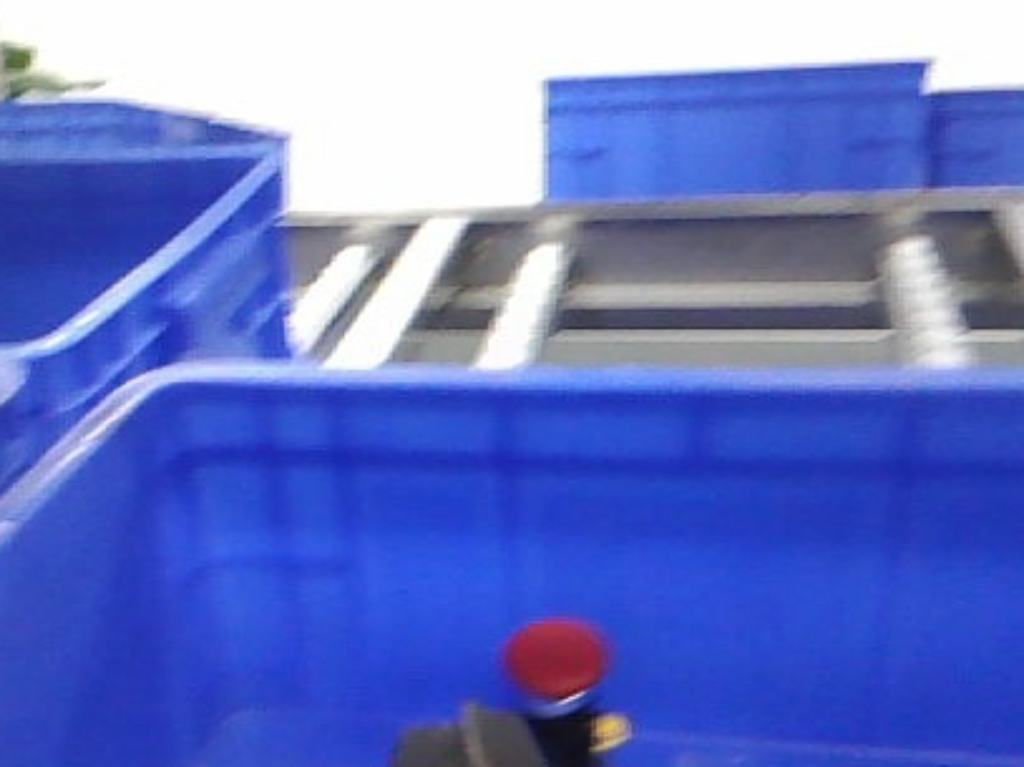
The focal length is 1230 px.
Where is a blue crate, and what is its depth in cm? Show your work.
Pixel: (803, 126)
Edges: (550, 139), (924, 124)
Apparent size = sqrt((924 - 550)^2 + (139 - 124)^2) = 374 px
Actual size: about 35.7 cm
Depth = focal length * actual size / apparent size = 1230 * 35.7 / 374 = 117.4 cm
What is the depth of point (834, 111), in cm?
118.5
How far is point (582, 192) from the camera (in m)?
1.27
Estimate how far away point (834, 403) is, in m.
0.41
